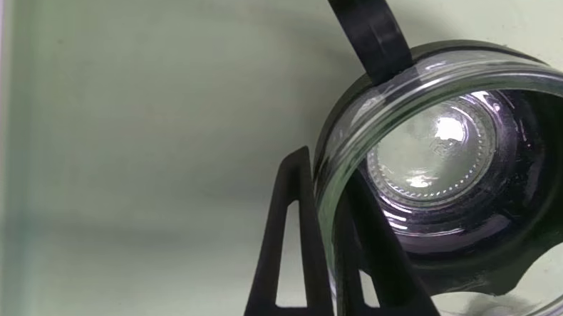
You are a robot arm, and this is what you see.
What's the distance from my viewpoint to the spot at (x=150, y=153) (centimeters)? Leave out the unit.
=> 15.2
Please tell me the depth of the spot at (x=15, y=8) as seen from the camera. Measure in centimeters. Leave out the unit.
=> 14.5
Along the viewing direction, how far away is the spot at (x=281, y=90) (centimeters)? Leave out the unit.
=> 15.3
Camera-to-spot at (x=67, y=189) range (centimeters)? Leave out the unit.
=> 15.0
